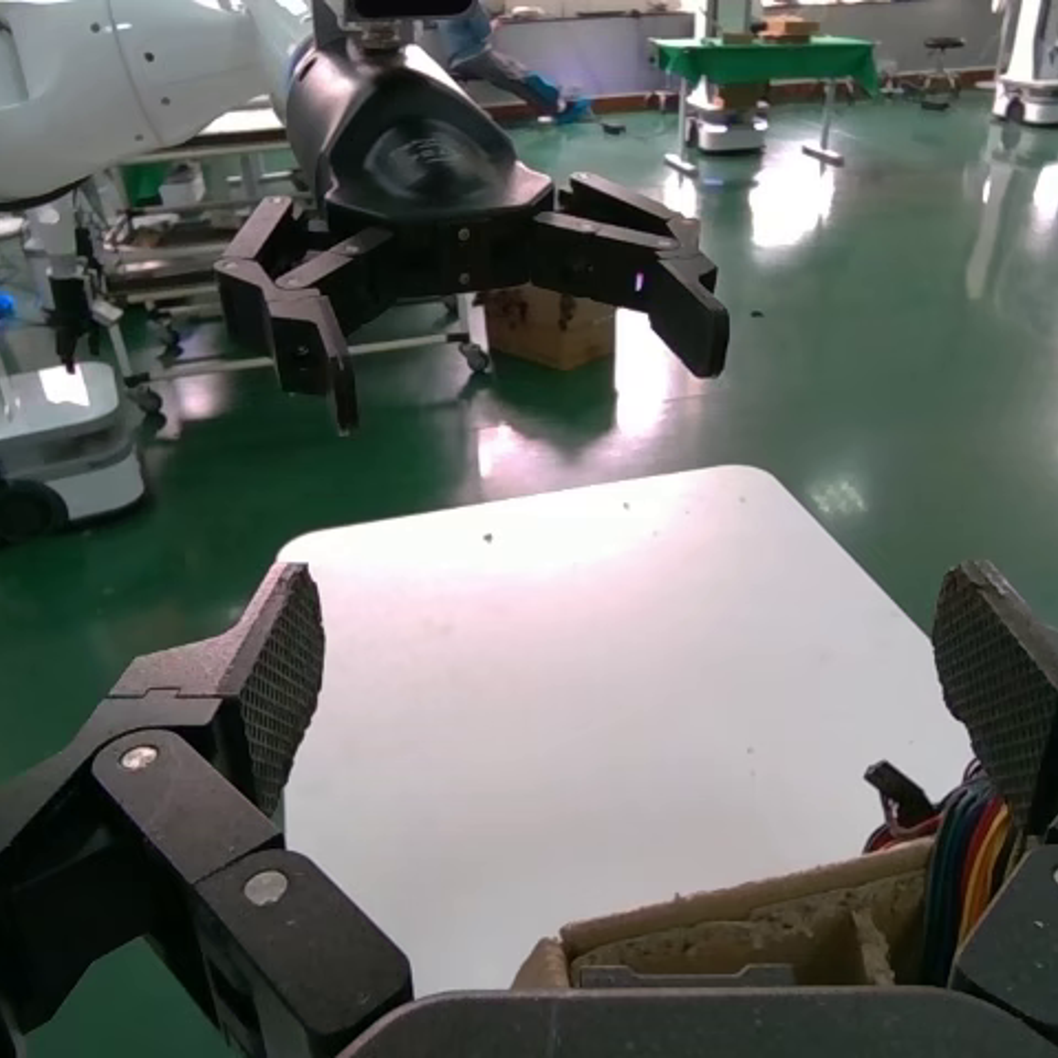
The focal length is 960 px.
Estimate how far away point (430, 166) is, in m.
0.328
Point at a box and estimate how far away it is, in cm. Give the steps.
Position in the image: (552, 329)
Opposite edges: (486, 314), (612, 344)
Span in the image = sqrt((612 - 486)^2 + (344 - 314)^2) = 130 px
Actual span: about 41.4 cm
Distance from the camera = focal length * actual span / span in the image = 960 * 41.4 / 130 = 305.7 cm
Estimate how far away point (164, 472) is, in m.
2.418
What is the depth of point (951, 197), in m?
4.184
